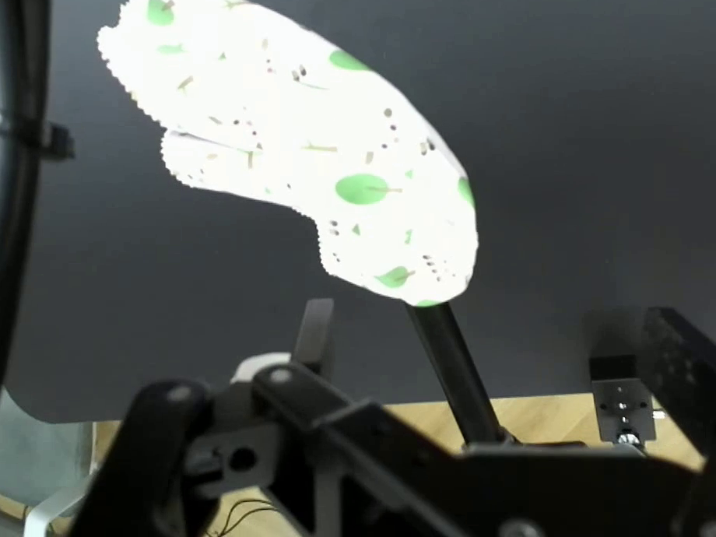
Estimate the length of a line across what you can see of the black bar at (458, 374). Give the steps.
Physical size ≈ 1.9 cm
Opposite edges: (440, 384), (475, 367)
Size in pixels = √((475 − 440)² + (384 − 367)²) = 39 px
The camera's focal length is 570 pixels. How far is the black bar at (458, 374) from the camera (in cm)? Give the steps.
Distance from the camera = focal length × physical size / size in pixels = 570 × 1.9 / 39 = 27.8 cm
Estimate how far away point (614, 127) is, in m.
0.421
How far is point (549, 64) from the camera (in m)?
0.415
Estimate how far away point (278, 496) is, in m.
0.114
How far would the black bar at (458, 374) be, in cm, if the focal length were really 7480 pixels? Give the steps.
Distance from the camera = focal length × physical size / size in pixels = 7480 × 1.9 / 39 = 364.4 cm
